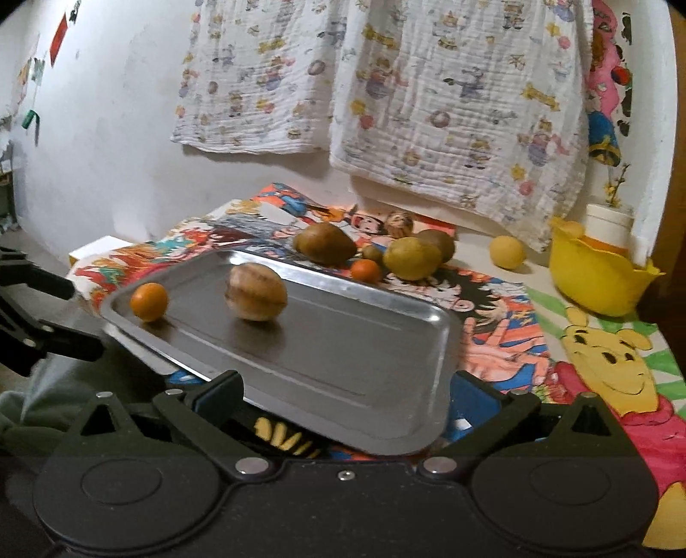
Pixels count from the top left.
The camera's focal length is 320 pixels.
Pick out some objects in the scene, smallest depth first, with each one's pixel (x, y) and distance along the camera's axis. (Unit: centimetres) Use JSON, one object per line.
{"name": "orange fruit", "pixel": [149, 302], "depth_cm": 23.1}
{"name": "metal tray", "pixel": [367, 368], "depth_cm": 24.0}
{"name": "brown oval fruit", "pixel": [254, 292], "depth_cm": 24.9}
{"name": "white plastic container", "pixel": [610, 227], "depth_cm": 33.1}
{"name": "yellow plastic bowl", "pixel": [600, 282], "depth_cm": 33.7}
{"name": "orange fruit", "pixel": [365, 271], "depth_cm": 36.1}
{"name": "yellow-green fruit", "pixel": [410, 259], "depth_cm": 36.8}
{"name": "brown oval fruit", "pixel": [324, 244], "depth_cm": 38.8}
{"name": "yellow-green fruit", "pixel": [370, 252], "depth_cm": 41.9}
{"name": "brown oval fruit", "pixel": [445, 243], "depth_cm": 43.4}
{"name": "white printed curtain", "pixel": [477, 107], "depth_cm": 45.2}
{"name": "yellow-green fruit", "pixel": [506, 252], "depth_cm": 47.2}
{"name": "brown oval fruit", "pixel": [398, 224], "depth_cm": 52.2}

